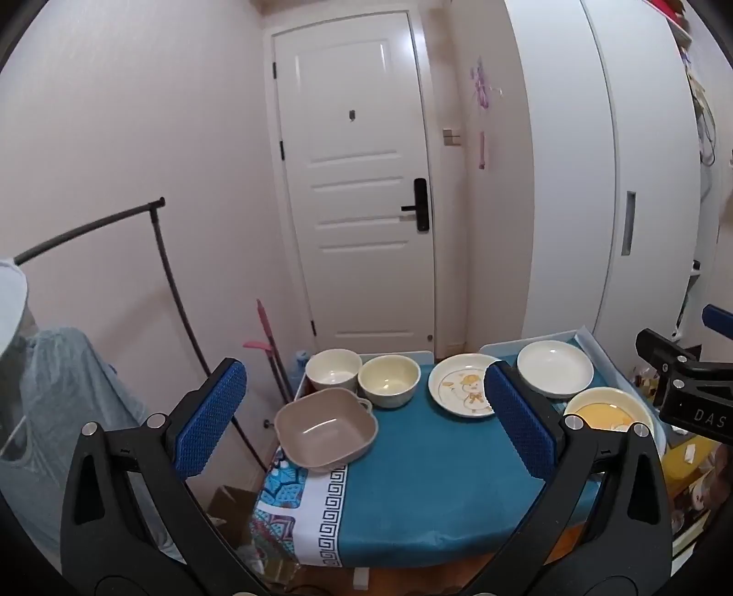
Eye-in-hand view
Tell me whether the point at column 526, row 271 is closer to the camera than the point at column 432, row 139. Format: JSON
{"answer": true}
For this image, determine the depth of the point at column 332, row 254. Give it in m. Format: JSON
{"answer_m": 1.526}
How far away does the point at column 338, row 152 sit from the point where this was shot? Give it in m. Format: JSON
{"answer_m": 1.296}
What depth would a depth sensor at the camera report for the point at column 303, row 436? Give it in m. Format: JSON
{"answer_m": 0.430}
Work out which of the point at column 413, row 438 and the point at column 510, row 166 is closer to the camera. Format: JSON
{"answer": "point at column 413, row 438"}
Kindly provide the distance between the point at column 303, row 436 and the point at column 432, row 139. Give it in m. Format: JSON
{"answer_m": 1.268}
